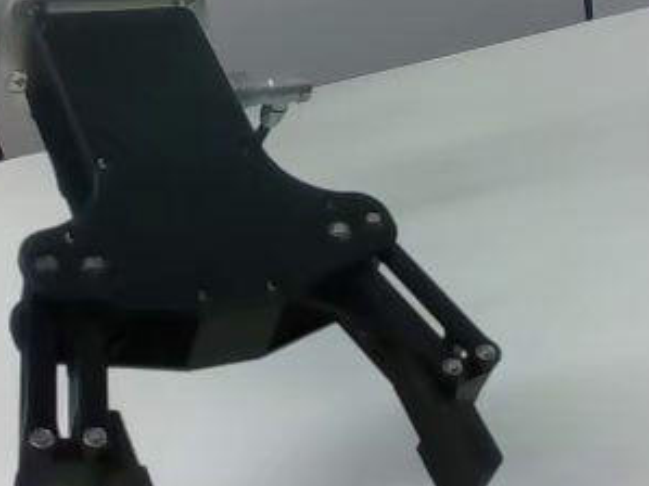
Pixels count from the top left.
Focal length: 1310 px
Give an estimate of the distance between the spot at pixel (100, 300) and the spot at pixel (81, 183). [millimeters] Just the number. 48
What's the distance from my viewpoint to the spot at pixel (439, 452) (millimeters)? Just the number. 322
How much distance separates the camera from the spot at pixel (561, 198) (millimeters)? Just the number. 575
